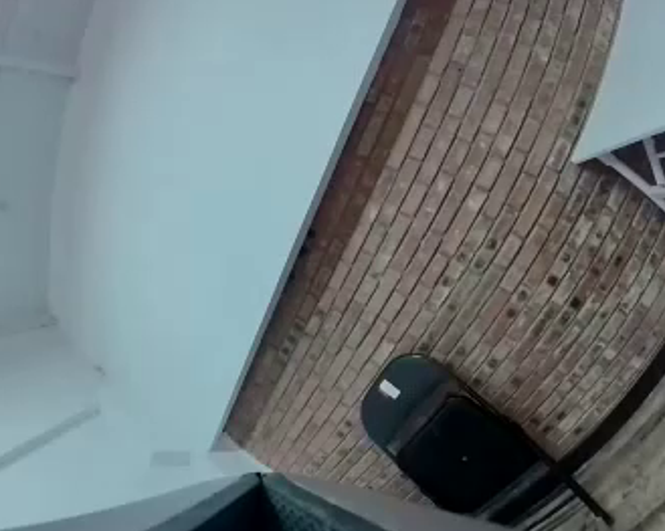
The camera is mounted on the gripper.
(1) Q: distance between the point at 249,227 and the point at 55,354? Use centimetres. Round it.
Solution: 164 cm
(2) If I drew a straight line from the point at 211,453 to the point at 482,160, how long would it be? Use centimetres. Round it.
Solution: 173 cm
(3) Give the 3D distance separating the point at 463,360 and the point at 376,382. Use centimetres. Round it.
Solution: 32 cm
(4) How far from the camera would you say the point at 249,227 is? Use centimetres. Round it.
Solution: 105 cm
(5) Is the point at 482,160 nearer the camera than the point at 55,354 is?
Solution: yes
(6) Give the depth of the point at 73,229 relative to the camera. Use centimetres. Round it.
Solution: 137 cm
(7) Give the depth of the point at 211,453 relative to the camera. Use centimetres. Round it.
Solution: 130 cm
